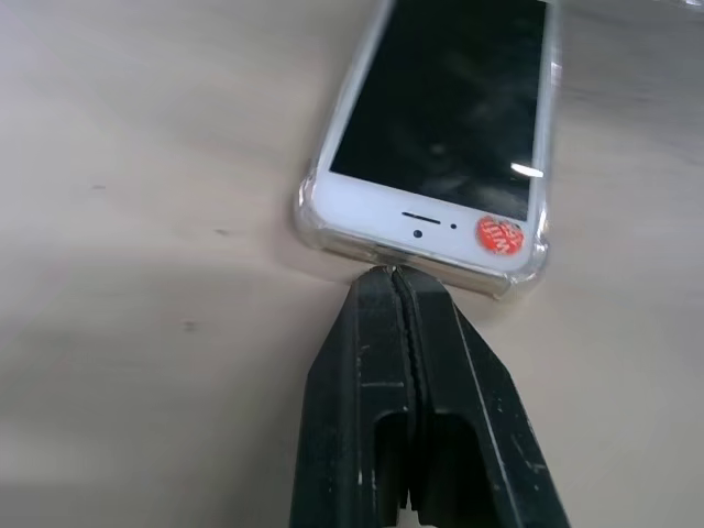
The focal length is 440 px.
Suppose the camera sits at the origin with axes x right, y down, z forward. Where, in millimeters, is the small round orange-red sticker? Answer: 35, -7, 101
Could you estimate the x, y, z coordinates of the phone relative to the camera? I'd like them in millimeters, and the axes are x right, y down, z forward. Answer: 19, -22, 107
